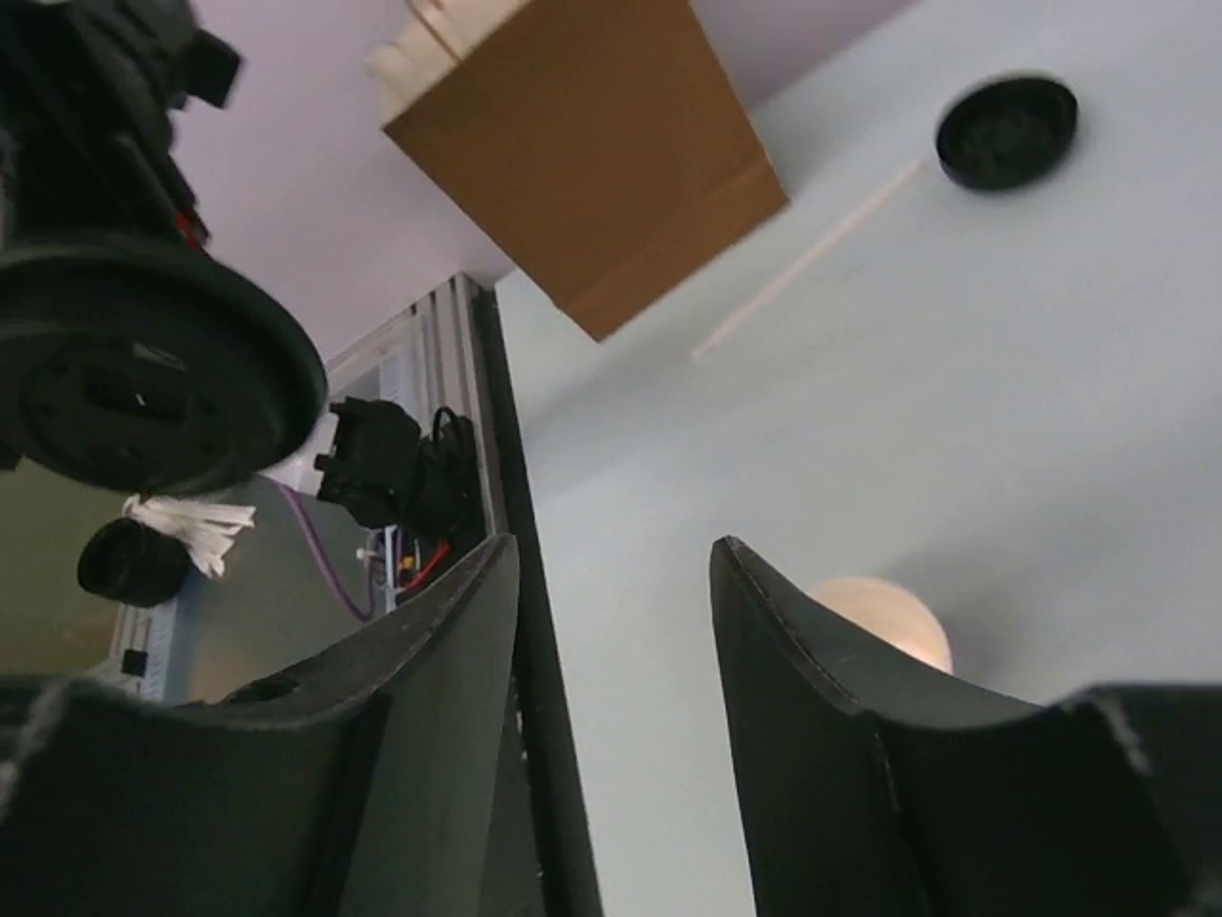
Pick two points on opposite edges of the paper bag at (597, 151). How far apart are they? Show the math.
True size ≈ 20.7 cm
Opposite edges: (492, 238), (714, 56)
Apparent size = √((714 - 492)² + (238 - 56)²) = 287 px
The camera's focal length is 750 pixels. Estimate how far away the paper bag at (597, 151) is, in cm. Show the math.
Distance from the camera = focal length · true size / apparent size = 750 · 20.7 / 287 = 54.1 cm
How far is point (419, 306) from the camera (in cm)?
87.7
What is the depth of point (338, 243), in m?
0.795
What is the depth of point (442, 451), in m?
0.718
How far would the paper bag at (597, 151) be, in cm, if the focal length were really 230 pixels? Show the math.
Distance from the camera = focal length · true size / apparent size = 230 · 20.7 / 287 = 16.6 cm
